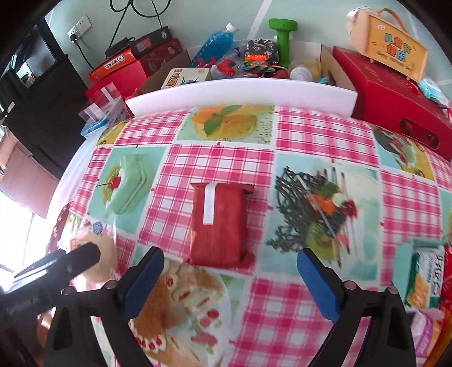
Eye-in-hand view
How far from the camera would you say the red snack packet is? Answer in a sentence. The red snack packet appears at a camera distance of 12.9 cm.
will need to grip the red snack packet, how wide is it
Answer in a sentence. The red snack packet measures 4.4 cm across.
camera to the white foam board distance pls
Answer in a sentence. From the lens, the white foam board is about 21.0 cm away.
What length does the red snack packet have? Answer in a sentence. The real-world length of the red snack packet comes to approximately 6.7 cm.
